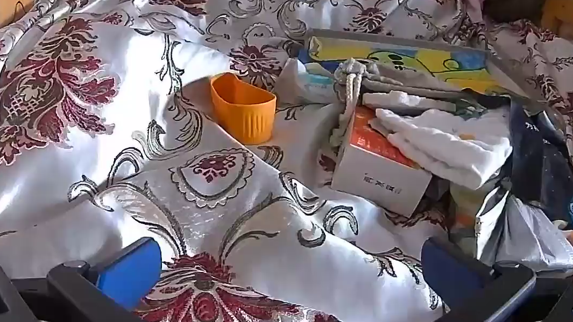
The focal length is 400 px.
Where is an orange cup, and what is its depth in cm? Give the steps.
Location: (243, 106)
Edge pixels: (211, 95), (272, 126)
Span in the image = √((272 - 211)² + (126 - 95)²) = 68 px
Physical span ≈ 6.5 cm
Depth = focal length × physical span / span in the image = 400 × 6.5 / 68 = 38.2 cm
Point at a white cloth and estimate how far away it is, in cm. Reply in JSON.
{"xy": [458, 150], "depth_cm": 29.9}
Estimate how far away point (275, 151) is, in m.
0.36
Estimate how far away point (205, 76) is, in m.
0.43
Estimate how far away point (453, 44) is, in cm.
70.6
